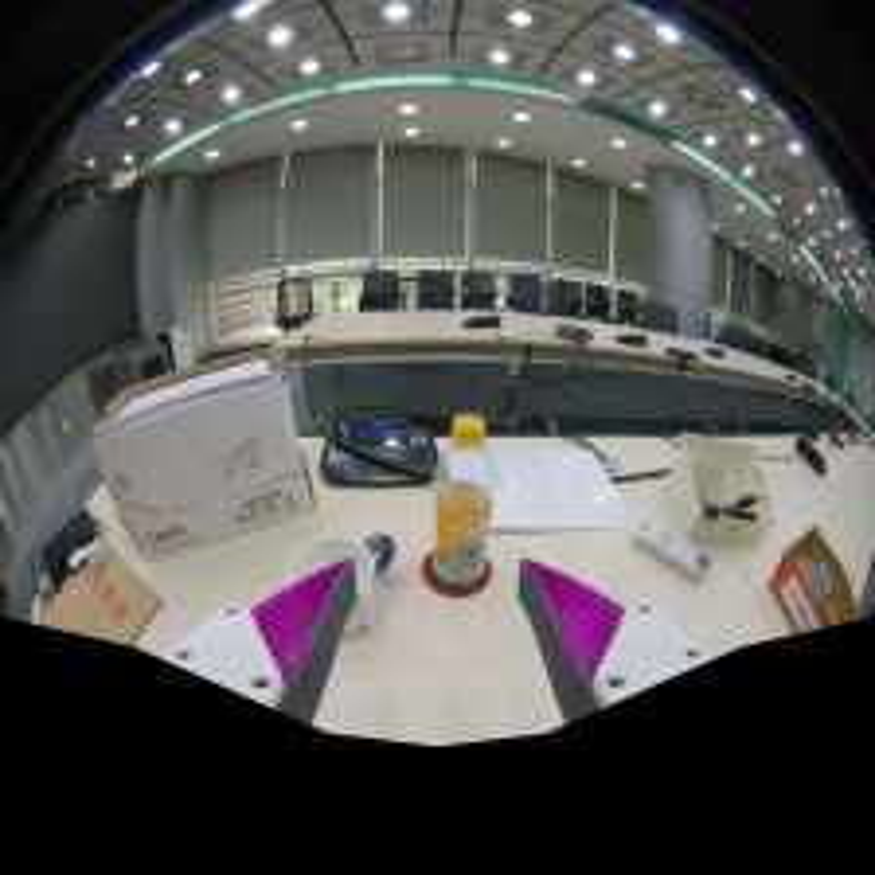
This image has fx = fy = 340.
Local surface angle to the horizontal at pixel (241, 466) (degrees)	87 degrees
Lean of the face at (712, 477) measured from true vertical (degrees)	3 degrees
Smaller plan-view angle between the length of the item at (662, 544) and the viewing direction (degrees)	37 degrees
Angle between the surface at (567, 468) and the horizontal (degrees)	3 degrees
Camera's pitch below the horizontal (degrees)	29 degrees
